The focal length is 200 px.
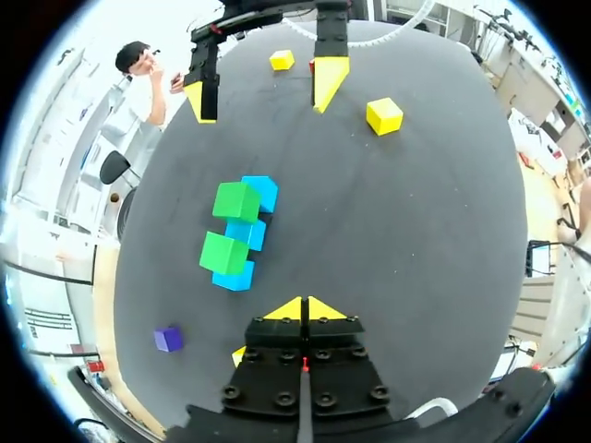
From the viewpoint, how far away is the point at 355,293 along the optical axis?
17.2 cm

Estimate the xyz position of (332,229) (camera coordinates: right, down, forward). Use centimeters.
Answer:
(2.8, 0.3, 19.1)

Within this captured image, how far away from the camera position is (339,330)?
0.073 m

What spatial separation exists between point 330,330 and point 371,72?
34.6 centimetres

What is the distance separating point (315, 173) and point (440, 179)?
145 millimetres

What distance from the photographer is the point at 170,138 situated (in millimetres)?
305

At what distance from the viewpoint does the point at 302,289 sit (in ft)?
0.605

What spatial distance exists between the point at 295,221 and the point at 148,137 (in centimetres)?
202.2

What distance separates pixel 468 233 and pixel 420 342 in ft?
0.413

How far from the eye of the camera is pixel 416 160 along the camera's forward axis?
0.185m

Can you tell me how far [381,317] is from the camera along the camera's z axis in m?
0.161

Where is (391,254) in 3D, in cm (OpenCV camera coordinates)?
(8.3, 2.7, 17.2)

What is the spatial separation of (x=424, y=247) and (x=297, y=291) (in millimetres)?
133

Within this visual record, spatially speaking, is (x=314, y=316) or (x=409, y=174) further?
(x=409, y=174)

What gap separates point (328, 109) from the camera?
226mm

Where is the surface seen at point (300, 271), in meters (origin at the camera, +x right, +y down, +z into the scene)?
(-0.004, 0.045, 0.189)

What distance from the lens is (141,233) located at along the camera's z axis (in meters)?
0.263

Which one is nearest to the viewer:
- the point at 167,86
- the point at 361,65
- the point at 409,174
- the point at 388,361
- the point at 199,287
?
the point at 388,361

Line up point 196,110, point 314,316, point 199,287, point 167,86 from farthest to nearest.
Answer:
point 167,86, point 199,287, point 196,110, point 314,316

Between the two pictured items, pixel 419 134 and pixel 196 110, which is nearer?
pixel 196 110

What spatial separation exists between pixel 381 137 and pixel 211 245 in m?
0.214

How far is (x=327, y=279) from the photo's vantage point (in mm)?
181
